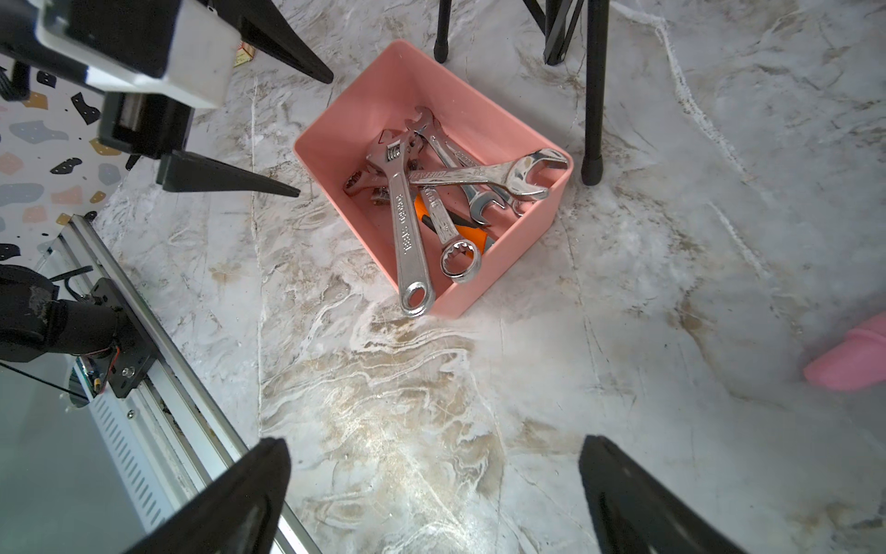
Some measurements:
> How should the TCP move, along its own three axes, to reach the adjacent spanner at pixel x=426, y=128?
1.6 cm to the left, 7.0 cm up, 32.6 cm forward.
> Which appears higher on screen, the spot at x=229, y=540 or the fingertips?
The fingertips.
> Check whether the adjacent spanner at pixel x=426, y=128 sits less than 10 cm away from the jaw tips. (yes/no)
No.
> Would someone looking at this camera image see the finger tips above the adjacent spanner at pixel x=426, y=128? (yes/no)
No.
